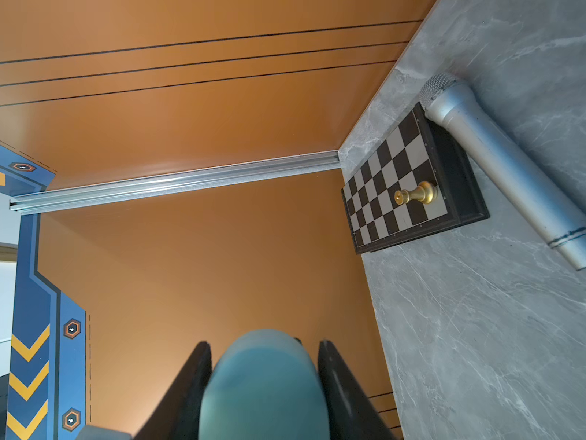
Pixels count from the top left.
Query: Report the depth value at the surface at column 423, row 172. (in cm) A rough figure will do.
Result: 36 cm
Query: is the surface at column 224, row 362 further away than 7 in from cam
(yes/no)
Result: No
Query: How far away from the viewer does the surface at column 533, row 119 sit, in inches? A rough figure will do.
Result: 10 in
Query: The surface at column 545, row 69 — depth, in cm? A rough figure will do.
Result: 25 cm
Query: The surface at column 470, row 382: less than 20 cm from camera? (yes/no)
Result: No
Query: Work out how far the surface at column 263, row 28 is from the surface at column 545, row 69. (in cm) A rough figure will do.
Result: 31 cm
